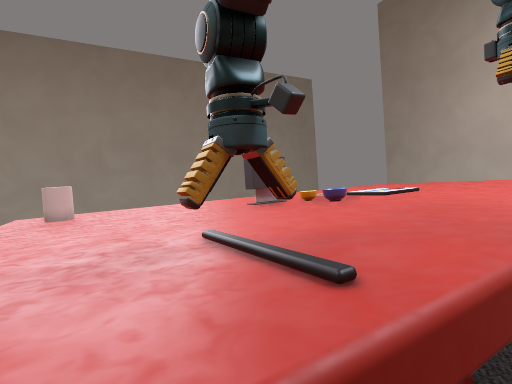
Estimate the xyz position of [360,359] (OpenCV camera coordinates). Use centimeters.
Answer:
(4.8, 7.7, 13.4)

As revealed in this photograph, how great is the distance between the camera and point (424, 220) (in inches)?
18.29

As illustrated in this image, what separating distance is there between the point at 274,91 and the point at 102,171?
12.122 feet

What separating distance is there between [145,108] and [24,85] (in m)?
1.226

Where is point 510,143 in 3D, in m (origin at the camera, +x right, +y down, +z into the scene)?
(2.342, -0.446, 2.682)

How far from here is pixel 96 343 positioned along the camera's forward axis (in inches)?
6.10

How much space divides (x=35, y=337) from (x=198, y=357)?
0.341ft

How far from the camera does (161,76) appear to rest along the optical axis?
384.0 cm

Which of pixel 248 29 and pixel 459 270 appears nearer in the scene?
pixel 459 270

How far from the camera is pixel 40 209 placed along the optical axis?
3.165m

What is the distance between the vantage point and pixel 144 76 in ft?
12.238

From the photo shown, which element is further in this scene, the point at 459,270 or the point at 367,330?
the point at 459,270

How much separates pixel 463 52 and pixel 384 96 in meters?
0.924

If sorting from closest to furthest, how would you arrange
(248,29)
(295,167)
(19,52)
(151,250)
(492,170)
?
(248,29) < (151,250) < (492,170) < (19,52) < (295,167)

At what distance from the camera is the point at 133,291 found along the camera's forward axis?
0.231m

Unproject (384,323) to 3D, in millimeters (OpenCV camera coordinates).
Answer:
(69, 70, 155)

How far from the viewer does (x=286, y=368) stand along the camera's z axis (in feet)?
0.405

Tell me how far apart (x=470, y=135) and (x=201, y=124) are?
3187 millimetres

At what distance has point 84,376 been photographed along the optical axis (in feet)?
0.418

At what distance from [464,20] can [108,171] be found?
4174 mm

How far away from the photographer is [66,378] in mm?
127

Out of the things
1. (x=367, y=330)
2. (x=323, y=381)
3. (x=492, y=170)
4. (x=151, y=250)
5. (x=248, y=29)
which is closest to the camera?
(x=323, y=381)

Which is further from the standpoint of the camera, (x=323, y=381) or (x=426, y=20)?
(x=426, y=20)
